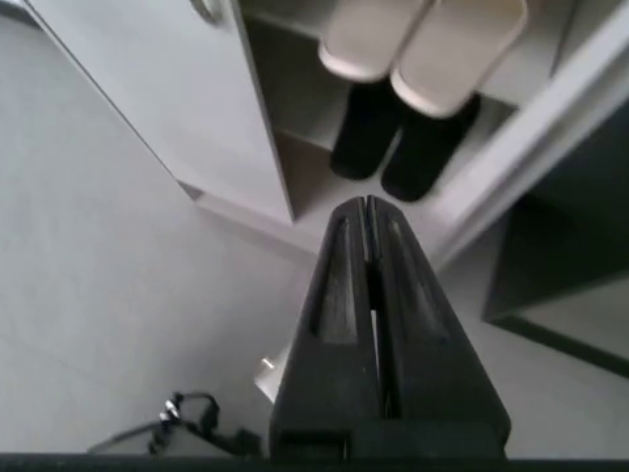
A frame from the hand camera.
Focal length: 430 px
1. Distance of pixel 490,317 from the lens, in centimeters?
92.7 cm.
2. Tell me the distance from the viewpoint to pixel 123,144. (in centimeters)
109.0 cm.
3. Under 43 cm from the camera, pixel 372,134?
No.
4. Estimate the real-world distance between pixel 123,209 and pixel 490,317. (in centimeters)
89.2 cm.
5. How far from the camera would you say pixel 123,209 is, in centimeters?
105.1 cm.
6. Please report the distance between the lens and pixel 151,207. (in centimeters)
104.4 cm.
